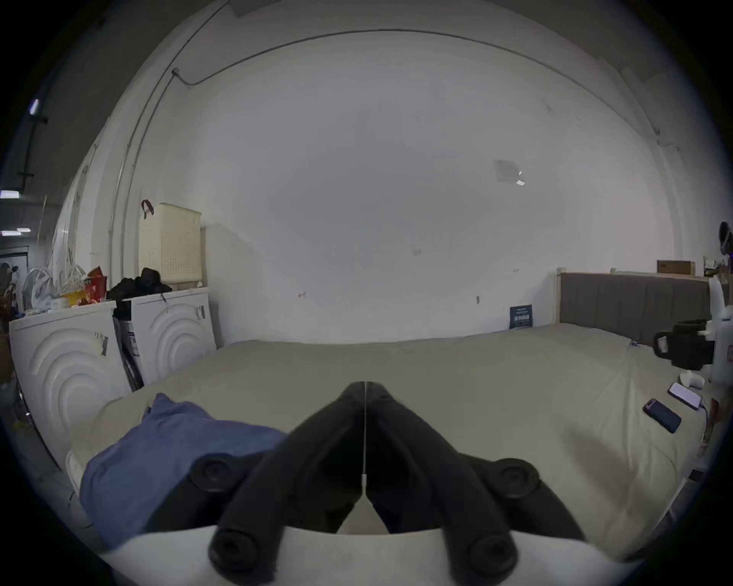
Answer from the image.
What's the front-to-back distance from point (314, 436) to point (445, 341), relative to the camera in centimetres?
93.8
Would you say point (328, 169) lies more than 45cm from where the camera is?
Yes
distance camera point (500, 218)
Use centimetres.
107.2
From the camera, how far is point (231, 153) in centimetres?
113.1
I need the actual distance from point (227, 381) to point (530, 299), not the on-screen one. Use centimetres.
161.0
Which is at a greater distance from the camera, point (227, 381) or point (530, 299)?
point (530, 299)
